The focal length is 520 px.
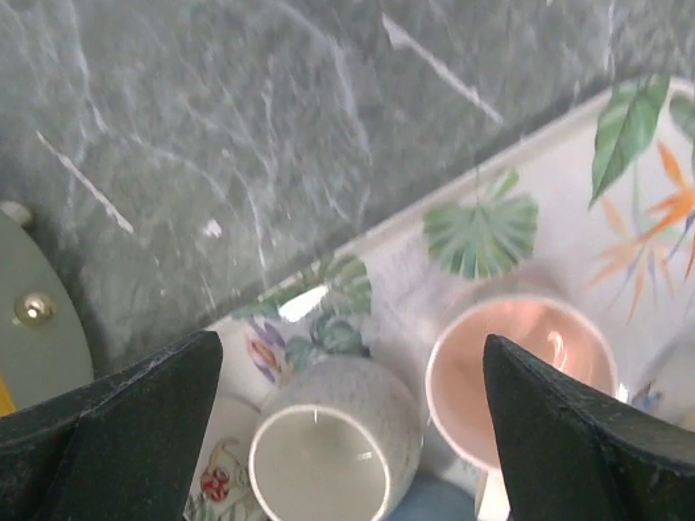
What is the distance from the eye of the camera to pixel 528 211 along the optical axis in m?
0.310

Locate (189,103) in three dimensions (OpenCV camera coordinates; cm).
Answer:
(-10.9, -10.8, 36.5)

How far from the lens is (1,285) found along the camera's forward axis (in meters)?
0.335

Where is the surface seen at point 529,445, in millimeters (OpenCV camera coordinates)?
(35, 36, 97)

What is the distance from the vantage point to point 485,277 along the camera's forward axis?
0.320 meters

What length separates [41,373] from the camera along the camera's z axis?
0.334 metres

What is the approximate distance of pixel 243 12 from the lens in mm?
349

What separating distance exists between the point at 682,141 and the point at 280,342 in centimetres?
27.8

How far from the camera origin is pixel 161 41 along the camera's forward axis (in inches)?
14.38

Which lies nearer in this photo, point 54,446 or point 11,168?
point 54,446

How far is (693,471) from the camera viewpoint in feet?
0.155

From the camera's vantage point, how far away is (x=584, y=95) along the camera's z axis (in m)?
0.302

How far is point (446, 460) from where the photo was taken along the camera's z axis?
335 millimetres

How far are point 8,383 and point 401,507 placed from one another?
0.810ft

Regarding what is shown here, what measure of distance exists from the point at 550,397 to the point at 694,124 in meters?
0.269

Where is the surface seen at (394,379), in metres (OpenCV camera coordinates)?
(0.029, 0.072, 0.309)

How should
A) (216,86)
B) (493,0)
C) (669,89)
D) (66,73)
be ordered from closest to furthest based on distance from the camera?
(669,89) → (493,0) → (216,86) → (66,73)

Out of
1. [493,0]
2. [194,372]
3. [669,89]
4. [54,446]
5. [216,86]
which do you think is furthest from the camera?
[216,86]

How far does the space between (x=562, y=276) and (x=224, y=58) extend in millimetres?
262

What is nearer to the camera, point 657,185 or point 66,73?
point 657,185

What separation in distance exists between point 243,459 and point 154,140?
0.746 feet

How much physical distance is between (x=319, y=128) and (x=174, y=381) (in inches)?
10.08
